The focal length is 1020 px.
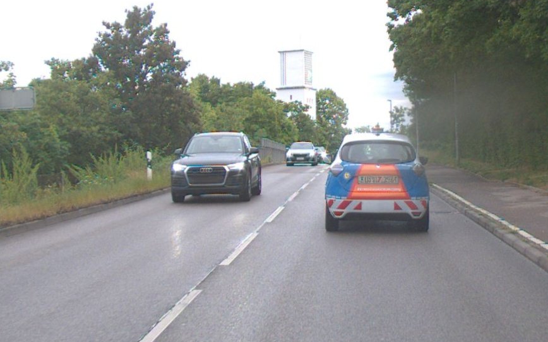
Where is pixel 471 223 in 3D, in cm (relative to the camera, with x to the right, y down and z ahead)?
(352, 89, 1798)

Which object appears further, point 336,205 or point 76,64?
point 76,64

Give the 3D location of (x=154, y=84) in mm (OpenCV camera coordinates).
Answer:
(-4912, -3421, 42948)

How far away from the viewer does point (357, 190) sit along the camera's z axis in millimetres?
15671

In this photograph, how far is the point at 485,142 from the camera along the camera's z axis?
49497 mm

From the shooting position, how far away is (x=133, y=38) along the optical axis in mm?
40668

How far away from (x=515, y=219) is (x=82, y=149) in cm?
2359

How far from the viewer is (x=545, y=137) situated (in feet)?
112

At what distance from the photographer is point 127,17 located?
40.2 meters

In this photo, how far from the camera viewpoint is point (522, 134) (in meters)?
37.8

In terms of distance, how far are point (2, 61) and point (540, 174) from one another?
55.4 ft

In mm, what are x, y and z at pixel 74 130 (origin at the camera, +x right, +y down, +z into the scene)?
(-6909, -1346, 36401)

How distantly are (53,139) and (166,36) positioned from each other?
8.18 meters

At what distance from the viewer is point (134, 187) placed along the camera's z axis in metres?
26.0

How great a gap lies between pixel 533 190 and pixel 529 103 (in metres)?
14.1

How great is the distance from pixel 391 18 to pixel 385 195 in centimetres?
5013

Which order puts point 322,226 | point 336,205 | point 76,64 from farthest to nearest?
point 76,64 → point 322,226 → point 336,205

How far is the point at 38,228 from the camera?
58.3 ft

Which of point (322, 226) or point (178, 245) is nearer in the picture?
point (178, 245)

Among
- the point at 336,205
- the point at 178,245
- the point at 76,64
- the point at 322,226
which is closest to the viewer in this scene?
the point at 178,245

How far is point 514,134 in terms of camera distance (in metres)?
40.3

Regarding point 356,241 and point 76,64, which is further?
point 76,64

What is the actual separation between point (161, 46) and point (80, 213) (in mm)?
20300
